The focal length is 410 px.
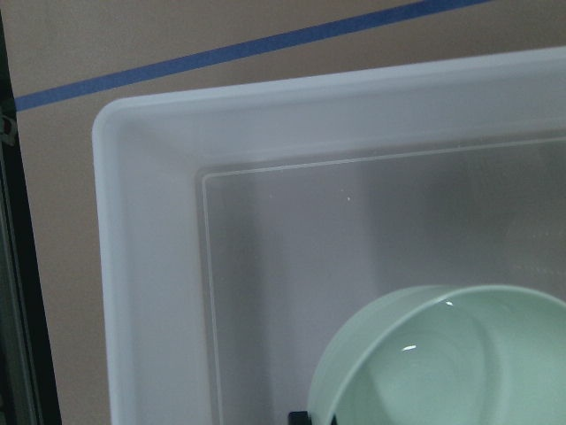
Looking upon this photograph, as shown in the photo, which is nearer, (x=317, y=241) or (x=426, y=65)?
(x=426, y=65)

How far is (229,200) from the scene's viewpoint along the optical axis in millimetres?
266

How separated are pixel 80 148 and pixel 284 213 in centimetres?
14.6

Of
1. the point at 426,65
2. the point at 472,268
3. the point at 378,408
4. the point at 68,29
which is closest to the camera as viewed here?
the point at 426,65

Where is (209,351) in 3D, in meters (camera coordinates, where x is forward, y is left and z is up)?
(0.263, 0.047, -0.087)

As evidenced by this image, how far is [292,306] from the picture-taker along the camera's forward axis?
25.8 cm

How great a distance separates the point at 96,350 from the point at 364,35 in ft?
0.880

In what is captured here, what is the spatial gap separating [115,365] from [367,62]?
8.75 inches

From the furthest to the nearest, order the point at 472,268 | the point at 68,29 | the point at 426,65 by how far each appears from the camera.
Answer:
the point at 68,29 > the point at 472,268 > the point at 426,65

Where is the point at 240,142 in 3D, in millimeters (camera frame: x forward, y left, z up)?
(246, 26, 43)

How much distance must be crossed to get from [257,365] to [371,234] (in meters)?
0.109

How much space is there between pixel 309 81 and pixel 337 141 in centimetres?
9.8

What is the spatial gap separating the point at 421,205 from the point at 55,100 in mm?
253

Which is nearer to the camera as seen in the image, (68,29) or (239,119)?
(239,119)

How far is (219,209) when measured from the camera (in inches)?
10.47

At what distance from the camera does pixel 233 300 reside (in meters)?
0.262

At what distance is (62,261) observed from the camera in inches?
10.83

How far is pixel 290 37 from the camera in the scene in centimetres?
26.7

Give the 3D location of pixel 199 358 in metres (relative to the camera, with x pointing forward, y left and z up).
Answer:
(0.261, 0.053, -0.091)

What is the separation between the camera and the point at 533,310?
0.182 metres

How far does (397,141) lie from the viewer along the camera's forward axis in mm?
258

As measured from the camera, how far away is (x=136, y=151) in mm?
205
